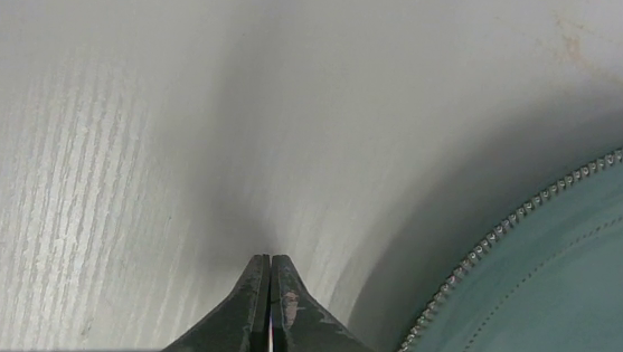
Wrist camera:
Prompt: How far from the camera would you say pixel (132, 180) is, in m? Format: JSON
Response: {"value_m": 0.138}

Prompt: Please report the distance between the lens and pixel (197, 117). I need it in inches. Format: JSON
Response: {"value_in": 5.4}

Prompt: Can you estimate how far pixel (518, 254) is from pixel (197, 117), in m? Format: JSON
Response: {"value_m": 0.115}

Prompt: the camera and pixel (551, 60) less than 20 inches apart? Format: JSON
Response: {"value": true}

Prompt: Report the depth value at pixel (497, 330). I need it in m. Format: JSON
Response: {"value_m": 0.170}

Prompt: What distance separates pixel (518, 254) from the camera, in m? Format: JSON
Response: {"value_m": 0.167}

